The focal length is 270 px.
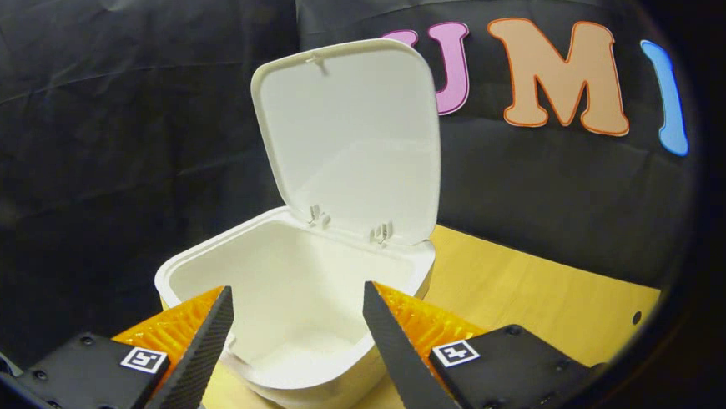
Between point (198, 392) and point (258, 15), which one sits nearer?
point (198, 392)

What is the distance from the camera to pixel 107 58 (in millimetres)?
466

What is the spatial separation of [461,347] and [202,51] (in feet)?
3.642

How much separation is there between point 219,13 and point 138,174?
775 millimetres

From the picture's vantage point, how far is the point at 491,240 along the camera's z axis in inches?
28.68

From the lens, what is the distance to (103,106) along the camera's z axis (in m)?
0.524

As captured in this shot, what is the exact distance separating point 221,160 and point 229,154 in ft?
0.146

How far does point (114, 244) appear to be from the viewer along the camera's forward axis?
0.664 meters

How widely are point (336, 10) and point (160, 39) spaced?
635 mm

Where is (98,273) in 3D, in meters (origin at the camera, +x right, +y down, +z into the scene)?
(-0.937, 0.313, 0.622)

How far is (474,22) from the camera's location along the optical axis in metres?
0.532

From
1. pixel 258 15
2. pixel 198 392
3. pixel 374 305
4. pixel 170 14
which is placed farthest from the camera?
pixel 258 15

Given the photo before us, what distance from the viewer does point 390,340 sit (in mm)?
116

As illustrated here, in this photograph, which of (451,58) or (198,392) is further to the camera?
(451,58)

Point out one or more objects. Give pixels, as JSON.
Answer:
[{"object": "bin", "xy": [296, 321]}]

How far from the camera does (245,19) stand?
0.781 meters

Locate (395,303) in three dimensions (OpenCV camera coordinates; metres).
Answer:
(0.019, 0.056, 0.132)

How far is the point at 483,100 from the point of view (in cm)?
63.0
